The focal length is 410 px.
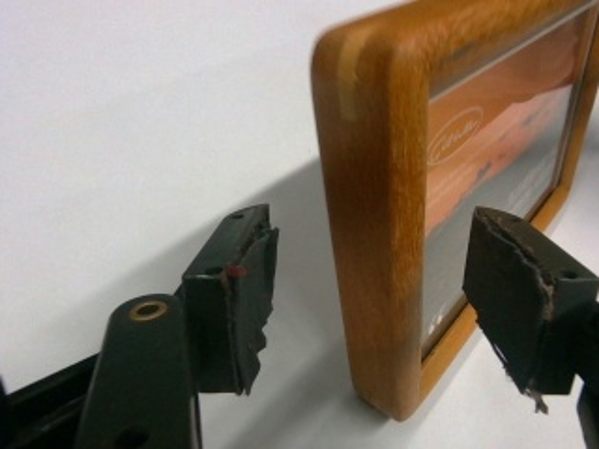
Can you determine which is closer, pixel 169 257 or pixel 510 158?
pixel 510 158

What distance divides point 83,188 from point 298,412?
129mm

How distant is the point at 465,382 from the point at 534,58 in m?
0.118

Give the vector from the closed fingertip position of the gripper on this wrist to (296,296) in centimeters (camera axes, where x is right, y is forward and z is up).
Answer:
(-2.0, 5.3, -2.3)

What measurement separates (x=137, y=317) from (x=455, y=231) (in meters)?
0.082

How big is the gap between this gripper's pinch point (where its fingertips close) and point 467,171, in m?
0.033

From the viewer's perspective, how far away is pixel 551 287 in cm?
6.5

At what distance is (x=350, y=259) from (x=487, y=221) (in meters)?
0.031

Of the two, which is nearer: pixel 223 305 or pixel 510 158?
pixel 223 305

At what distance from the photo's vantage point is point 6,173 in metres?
0.179

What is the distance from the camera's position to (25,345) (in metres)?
0.139

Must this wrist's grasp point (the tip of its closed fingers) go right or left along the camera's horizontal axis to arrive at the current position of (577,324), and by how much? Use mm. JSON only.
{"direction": "right", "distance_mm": 27}

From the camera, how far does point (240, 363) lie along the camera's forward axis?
0.077 metres

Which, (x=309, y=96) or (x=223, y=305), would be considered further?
(x=309, y=96)

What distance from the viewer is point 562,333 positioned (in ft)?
0.211

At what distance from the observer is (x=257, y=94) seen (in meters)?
0.240

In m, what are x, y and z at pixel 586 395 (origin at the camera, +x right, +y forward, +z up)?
(0.048, 0.063, -0.029)

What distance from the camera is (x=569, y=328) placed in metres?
0.064

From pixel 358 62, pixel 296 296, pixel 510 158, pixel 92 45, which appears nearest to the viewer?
pixel 358 62

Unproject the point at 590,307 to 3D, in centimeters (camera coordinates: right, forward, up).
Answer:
(4.9, 6.4, -1.4)

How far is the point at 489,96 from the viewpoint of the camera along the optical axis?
0.097 m

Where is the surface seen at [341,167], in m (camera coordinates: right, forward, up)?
(0.008, 0.075, 0.011)

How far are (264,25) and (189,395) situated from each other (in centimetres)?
29.1

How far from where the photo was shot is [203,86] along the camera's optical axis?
0.774ft

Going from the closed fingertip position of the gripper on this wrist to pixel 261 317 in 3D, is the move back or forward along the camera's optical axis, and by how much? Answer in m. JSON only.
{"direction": "back", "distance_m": 0.024}

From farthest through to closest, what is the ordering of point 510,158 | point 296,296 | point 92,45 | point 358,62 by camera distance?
1. point 92,45
2. point 296,296
3. point 510,158
4. point 358,62

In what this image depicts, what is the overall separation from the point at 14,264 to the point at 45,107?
9.0 cm
